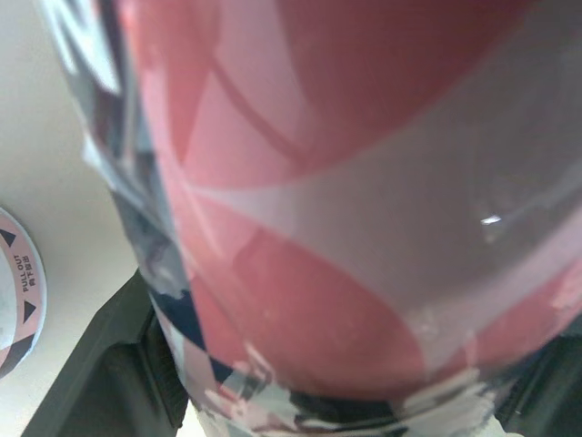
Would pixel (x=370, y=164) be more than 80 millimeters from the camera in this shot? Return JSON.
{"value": false}
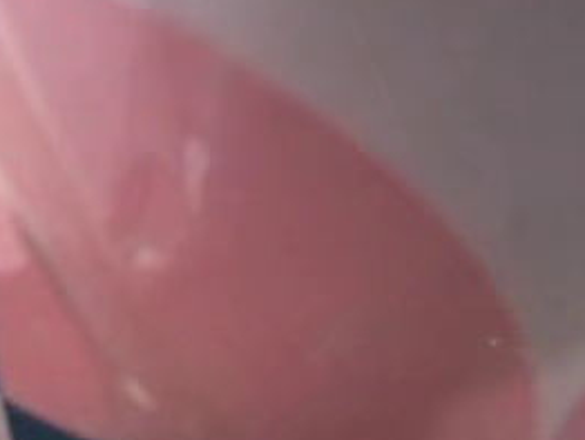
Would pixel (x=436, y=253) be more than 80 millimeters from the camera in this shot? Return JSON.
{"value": false}
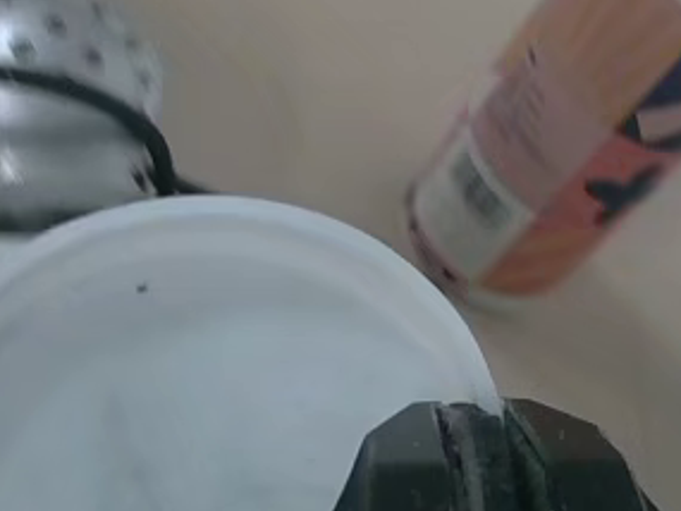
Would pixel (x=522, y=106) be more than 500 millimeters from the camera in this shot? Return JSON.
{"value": false}
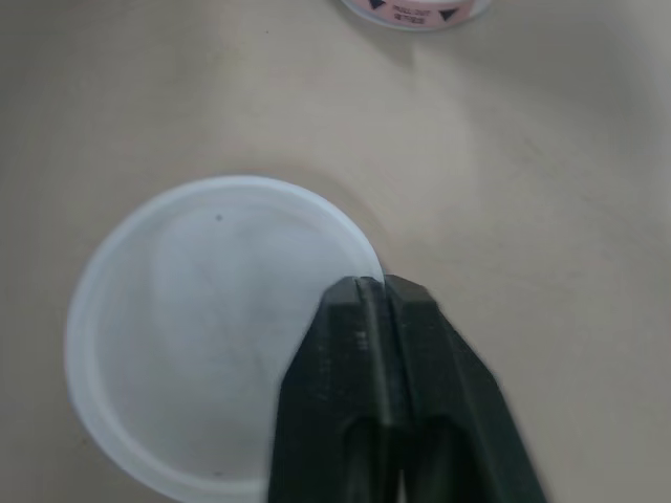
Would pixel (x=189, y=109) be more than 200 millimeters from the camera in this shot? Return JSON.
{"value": false}
